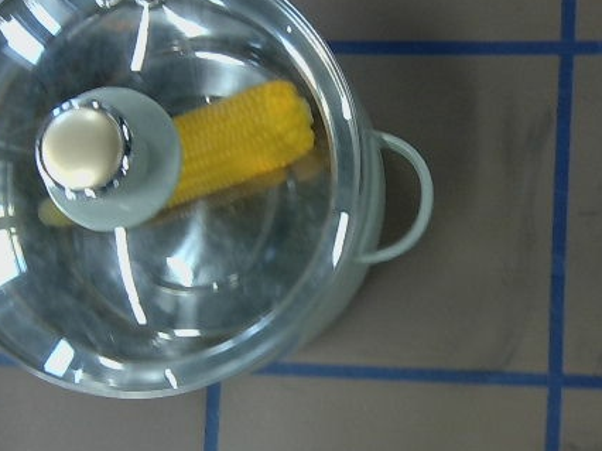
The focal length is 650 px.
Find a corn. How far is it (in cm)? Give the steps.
Location: (246, 142)
Endpoints: (221, 102), (246, 183)
Size in pixels = sqrt((246 - 221)^2 + (183 - 102)^2) = 85 px
Physical size ≈ 5.0 cm
Distance = focal length * physical size / size in pixels = 650 * 5.0 / 85 = 38.2 cm
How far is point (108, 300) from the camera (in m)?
0.412
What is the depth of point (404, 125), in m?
0.465
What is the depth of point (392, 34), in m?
0.467
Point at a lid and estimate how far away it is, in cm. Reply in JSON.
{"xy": [198, 291], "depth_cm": 42.4}
